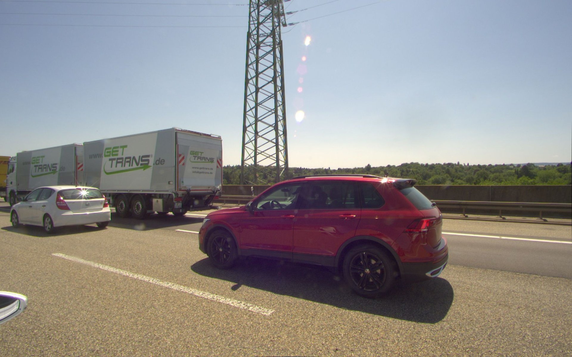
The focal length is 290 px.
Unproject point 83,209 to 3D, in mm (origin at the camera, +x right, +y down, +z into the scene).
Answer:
(-6611, 799, 9548)

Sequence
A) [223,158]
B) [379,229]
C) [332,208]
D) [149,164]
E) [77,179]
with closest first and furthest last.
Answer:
[379,229], [332,208], [149,164], [223,158], [77,179]

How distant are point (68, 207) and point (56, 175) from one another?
10.2 metres

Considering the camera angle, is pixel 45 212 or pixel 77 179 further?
pixel 77 179

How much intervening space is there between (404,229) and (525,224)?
10.7m

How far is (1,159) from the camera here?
2642cm

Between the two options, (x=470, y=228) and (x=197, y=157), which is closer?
(x=470, y=228)

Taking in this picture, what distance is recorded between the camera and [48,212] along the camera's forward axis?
929cm

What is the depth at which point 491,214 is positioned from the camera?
13.1 meters

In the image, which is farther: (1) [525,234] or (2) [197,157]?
(2) [197,157]

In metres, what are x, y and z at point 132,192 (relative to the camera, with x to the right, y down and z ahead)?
(-7.10, 0.39, 13.50)

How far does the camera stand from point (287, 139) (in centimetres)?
5220

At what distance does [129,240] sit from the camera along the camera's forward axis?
800cm

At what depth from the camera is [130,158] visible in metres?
13.0

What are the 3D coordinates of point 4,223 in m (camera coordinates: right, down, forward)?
(-10.98, 1.49, 11.38)

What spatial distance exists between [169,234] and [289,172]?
43.8 metres

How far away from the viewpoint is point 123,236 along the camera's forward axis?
28.3 feet

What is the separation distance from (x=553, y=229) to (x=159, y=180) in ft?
48.1

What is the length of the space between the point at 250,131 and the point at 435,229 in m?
45.6

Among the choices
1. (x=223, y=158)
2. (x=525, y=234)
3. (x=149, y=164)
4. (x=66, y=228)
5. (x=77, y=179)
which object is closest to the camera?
(x=525, y=234)

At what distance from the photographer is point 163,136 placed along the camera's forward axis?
11815 mm

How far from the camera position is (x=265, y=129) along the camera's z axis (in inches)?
2089

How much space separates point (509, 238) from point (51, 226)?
13699 mm
